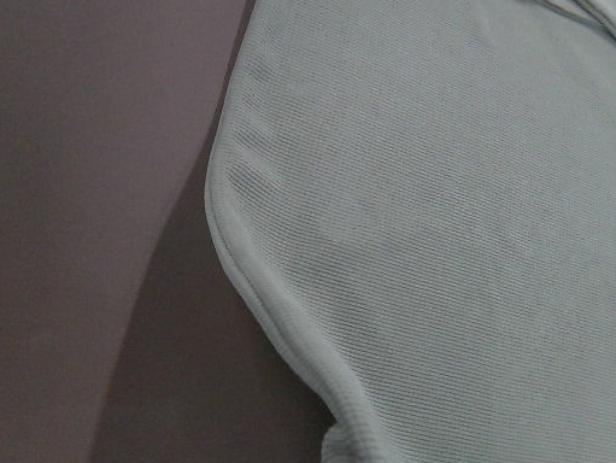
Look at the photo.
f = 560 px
### In three-dimensional space, how far apart are the surface at (76, 246) and the surface at (57, 40)?
A) 0.088 m B) 0.180 m
A) 0.088 m

### what is distance of the surface at (189, 132) to the camera
A) 0.425 m B) 0.251 m
B) 0.251 m

### What's the camera depth reading for the surface at (60, 113)?
A) 0.114 m B) 0.233 m
B) 0.233 m

### At what distance from the camera does the surface at (279, 269) appear?
A) 0.254 m B) 0.145 m
A) 0.254 m

### How far away from the viewer does the surface at (57, 40) sit?
A) 0.237 m B) 0.459 m
A) 0.237 m

### Which is at less depth: the surface at (239, 35) or the surface at (76, 246)?
A) the surface at (239, 35) B) the surface at (76, 246)
B) the surface at (76, 246)

